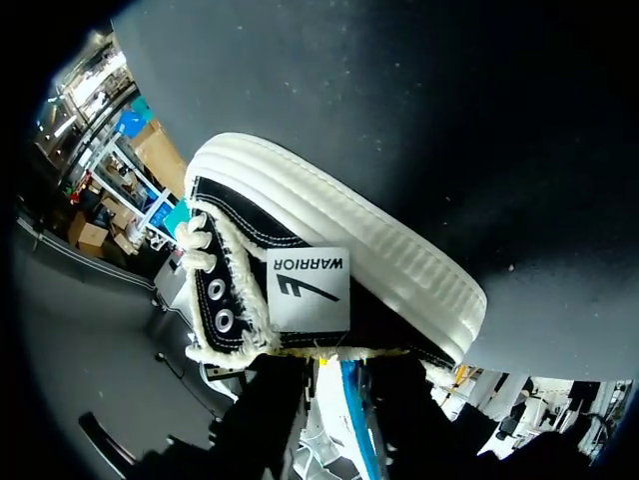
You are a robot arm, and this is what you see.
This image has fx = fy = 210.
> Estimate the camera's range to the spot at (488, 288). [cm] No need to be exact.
The depth is 8 cm.
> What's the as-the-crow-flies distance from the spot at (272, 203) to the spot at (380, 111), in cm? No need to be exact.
Best guess: 7 cm.
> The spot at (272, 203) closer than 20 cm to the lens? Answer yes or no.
yes
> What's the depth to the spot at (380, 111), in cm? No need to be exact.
5 cm.
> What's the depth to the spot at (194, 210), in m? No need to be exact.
The spot at (194, 210) sits about 0.12 m away.
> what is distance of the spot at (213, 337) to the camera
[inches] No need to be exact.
Around 3 in.
